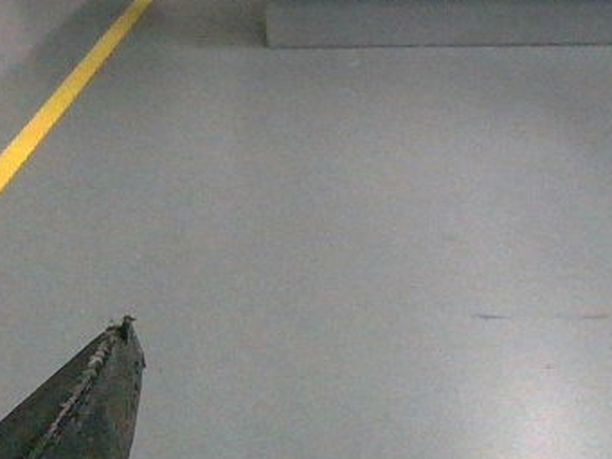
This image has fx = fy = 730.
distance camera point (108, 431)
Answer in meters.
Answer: 0.092 meters.
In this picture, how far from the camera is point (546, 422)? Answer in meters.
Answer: 0.811 meters.
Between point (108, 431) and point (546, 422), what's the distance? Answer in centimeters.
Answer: 80.1 centimeters.
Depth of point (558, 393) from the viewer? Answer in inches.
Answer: 33.2 inches.
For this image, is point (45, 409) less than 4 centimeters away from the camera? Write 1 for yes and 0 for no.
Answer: 0
